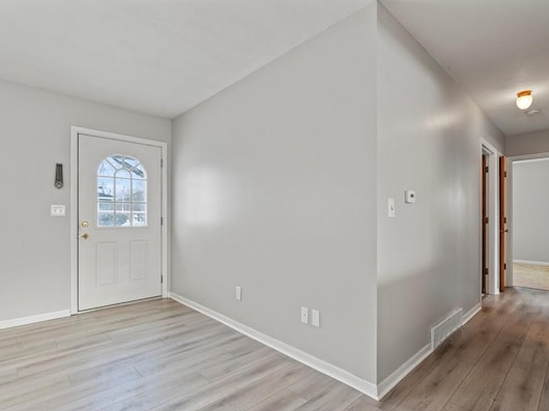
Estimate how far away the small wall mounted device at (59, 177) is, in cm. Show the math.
Edge pixels: (59, 163), (59, 189)
Physical size ~ 29.2 cm
Size in pixels = 189 - 163 = 26 px
Focal length ~ 310 px
Depth = focal length * physical size / size in pixels = 310 * 29.2 / 26 = 348.2 cm
